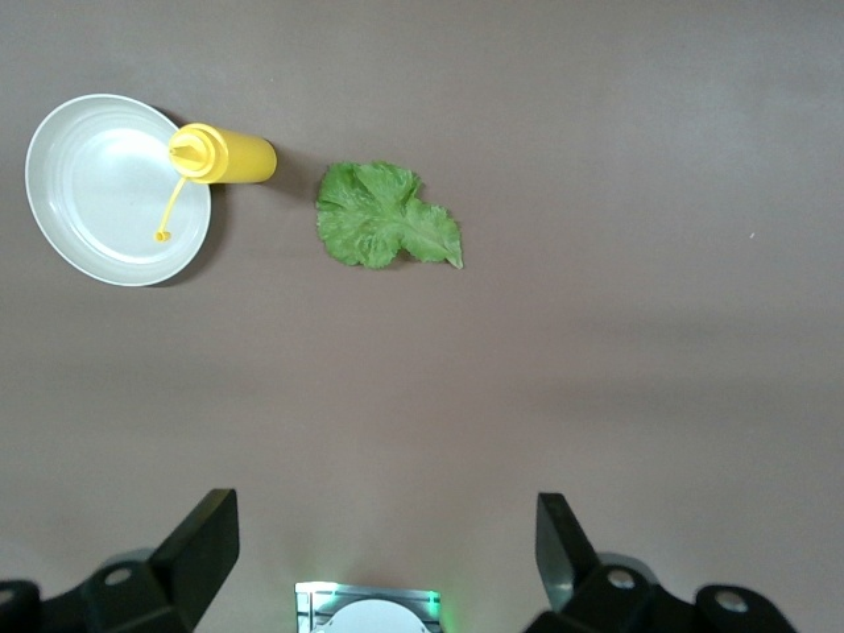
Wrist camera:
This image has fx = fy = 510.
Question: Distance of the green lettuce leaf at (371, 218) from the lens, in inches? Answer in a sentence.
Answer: From where the picture was taken, the green lettuce leaf at (371, 218) is about 21.5 in away.

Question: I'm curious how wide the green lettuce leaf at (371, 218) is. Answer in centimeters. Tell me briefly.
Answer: The green lettuce leaf at (371, 218) is roughly 14.1 cm across.

